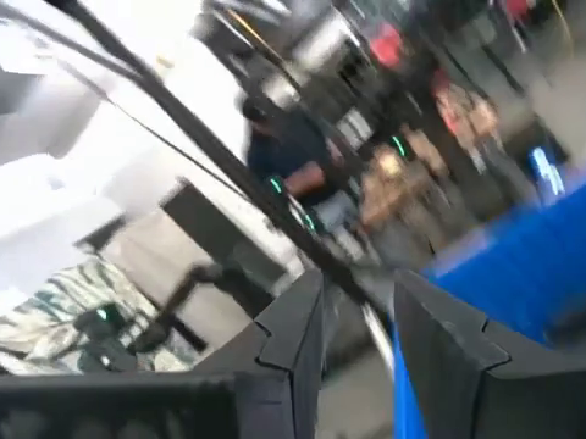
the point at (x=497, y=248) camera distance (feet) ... 1.9
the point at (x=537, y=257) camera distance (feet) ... 1.8
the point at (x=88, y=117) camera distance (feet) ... 13.0
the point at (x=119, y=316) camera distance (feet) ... 8.8
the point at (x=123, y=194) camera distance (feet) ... 13.5
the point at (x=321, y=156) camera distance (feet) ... 7.5
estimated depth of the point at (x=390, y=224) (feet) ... 6.5
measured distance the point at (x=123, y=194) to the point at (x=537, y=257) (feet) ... 13.5
